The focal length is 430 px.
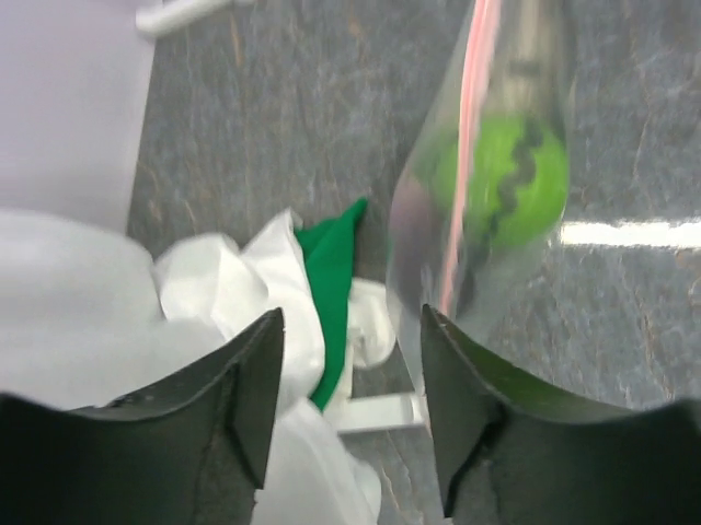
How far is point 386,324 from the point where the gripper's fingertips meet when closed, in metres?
0.293

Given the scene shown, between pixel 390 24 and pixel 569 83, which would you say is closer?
pixel 569 83

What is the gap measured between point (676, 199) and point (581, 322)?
0.131 m

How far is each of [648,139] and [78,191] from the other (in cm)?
65.7

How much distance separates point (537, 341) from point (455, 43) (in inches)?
12.71

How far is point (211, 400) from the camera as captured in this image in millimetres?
77

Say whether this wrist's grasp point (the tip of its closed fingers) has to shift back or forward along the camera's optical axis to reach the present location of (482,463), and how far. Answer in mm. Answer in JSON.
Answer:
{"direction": "back", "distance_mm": 73}

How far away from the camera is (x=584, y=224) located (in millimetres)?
388

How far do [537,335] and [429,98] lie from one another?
268mm

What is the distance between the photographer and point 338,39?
0.518 meters

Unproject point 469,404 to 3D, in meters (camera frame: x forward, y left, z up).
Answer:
(0.085, -0.022, -0.028)

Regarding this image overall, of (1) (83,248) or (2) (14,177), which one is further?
(2) (14,177)

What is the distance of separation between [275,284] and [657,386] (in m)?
0.347

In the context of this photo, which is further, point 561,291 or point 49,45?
point 49,45

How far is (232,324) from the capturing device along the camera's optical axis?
0.446m

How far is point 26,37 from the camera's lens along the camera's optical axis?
1.652 feet

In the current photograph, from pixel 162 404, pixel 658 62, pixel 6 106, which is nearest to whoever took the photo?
pixel 162 404

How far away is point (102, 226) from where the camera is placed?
59.7cm

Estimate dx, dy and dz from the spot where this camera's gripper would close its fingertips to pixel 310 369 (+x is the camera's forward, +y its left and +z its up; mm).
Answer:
(223, 38, -73)

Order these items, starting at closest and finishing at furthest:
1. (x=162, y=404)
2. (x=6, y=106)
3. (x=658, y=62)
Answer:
(x=162, y=404)
(x=658, y=62)
(x=6, y=106)

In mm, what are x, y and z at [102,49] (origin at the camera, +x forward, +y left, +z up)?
(586, 351, 296)

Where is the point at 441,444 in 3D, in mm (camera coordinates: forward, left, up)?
(112, -22, -48)

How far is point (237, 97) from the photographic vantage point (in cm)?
56.8

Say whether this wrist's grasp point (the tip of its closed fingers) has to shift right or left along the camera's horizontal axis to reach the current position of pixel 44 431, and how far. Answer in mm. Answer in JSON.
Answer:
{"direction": "left", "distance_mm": 28}

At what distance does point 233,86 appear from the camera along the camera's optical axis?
57.3 centimetres

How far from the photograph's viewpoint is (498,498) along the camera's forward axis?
70 mm

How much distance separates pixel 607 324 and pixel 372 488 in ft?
0.874
